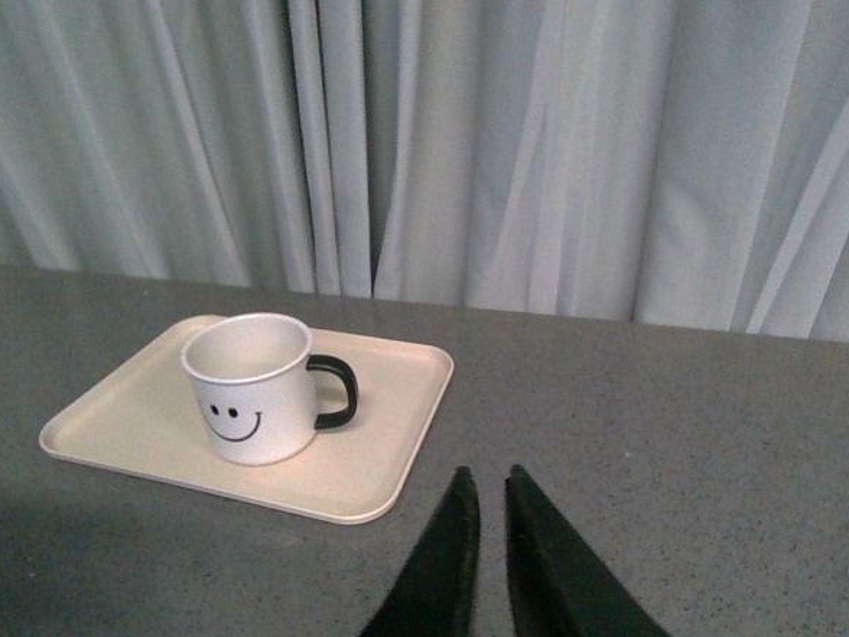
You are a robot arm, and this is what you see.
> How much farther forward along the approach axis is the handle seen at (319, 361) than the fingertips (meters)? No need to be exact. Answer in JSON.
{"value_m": 0.29}
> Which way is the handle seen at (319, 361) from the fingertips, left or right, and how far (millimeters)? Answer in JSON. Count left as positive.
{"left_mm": 101}
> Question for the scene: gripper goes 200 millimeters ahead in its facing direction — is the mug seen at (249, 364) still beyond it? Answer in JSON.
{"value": true}
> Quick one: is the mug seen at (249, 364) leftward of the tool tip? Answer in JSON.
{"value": true}
